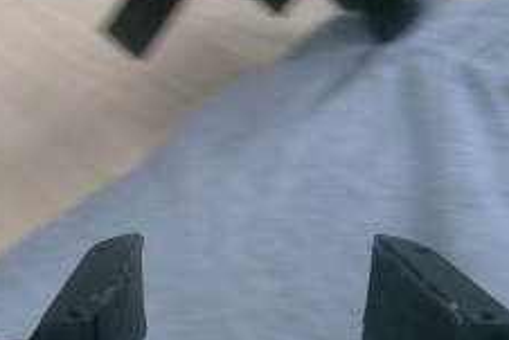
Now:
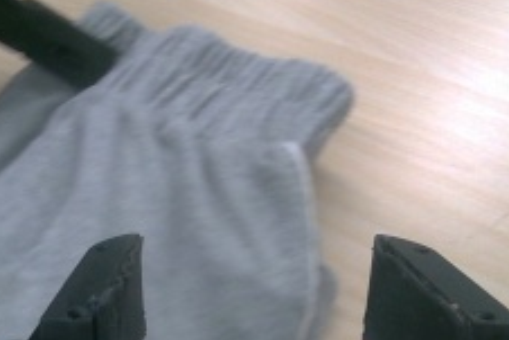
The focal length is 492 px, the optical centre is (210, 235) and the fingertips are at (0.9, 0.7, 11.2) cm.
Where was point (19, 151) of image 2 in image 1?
[341, 89]
